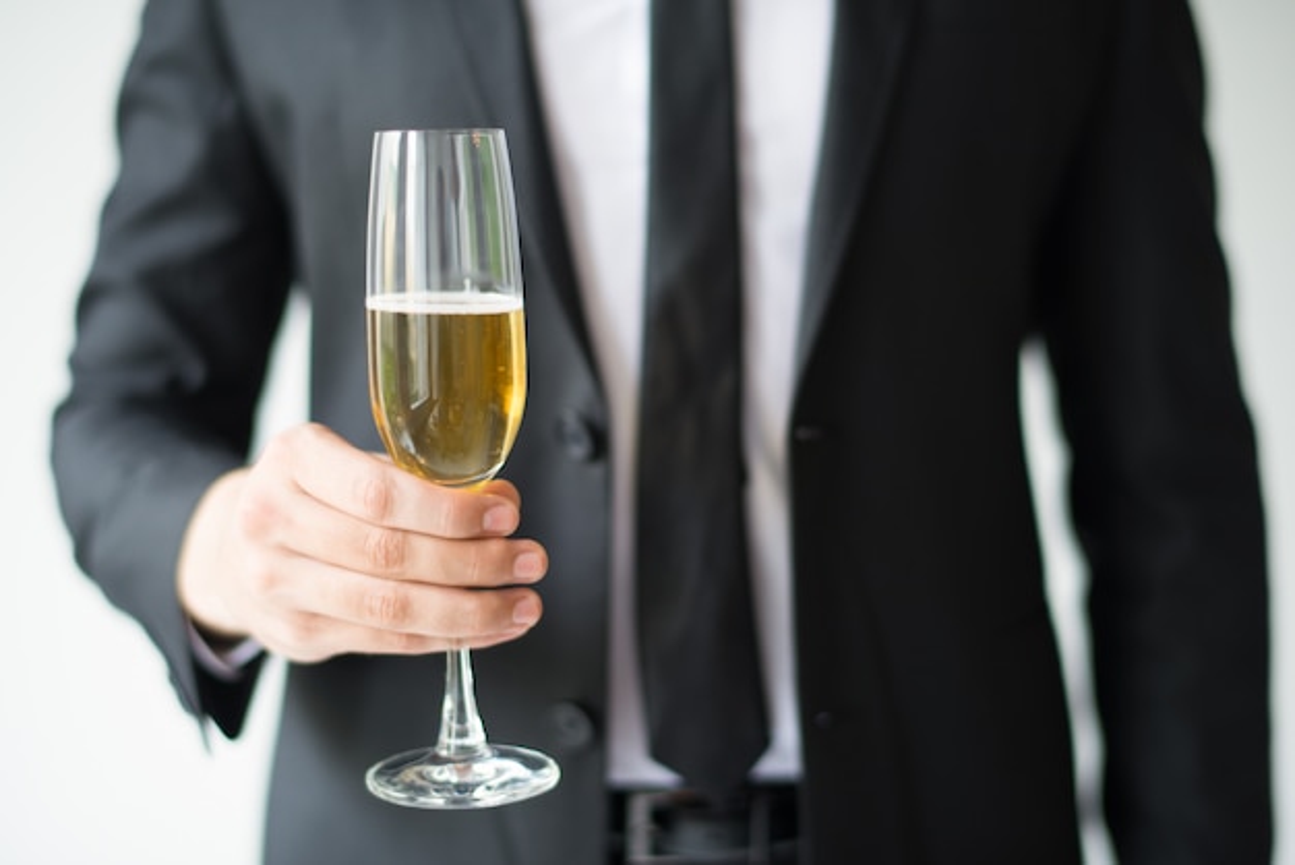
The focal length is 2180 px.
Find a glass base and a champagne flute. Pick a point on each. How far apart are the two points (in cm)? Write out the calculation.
Glass base: pixel (462, 777), depth ≈ 71.8 cm
Champagne flute: pixel (447, 396), depth ≈ 68.3 cm
Gap in the image plane ≈ 12.5 cm
Depth gap = 71.8 - 68.3 = 3.5 cm
Distance = √(gap in the image plane² + depth gap²) = √(12.5² + 3.5²) = 13.0 cm
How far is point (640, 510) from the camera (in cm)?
85.2
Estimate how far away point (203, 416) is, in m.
0.911
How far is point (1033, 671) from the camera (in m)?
0.903
